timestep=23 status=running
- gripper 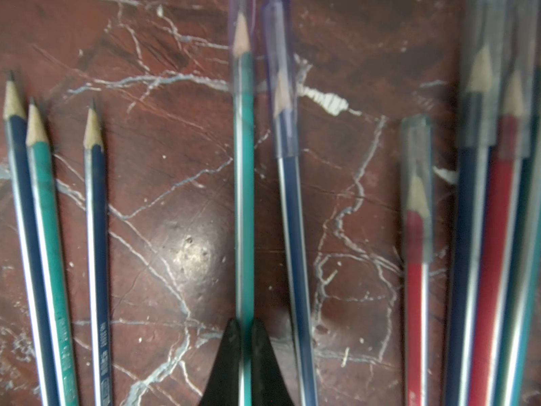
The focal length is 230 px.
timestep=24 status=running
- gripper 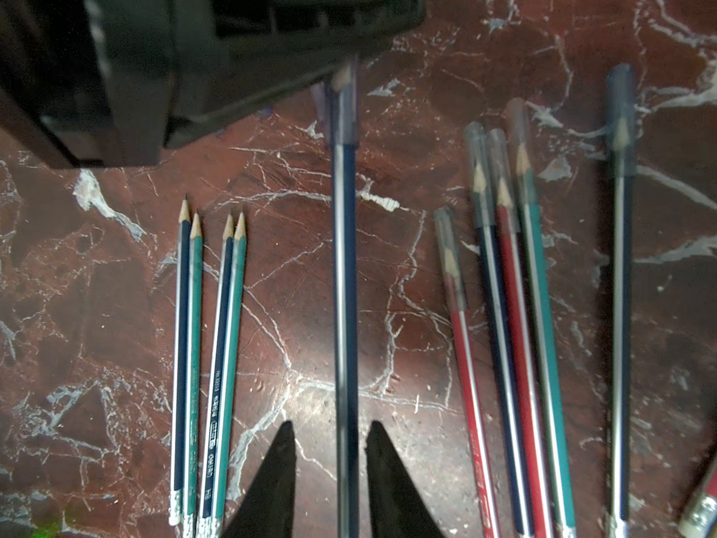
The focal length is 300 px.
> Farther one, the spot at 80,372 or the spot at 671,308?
The spot at 80,372.
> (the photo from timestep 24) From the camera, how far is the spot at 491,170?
15.1 cm.
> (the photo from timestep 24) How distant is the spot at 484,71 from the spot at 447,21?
3.2 cm.
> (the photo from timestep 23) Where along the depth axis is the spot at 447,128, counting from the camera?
8.8 cm.
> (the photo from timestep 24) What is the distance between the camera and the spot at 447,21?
16.1 cm.
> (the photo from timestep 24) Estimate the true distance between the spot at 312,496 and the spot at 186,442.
7.9 cm.
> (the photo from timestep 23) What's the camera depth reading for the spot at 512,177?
8.3 cm.
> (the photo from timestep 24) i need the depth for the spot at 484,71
15.8 cm.
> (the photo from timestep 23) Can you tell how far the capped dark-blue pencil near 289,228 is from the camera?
9.0 cm.
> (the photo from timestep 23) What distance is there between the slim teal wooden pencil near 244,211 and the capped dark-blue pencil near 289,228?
1.9 cm.
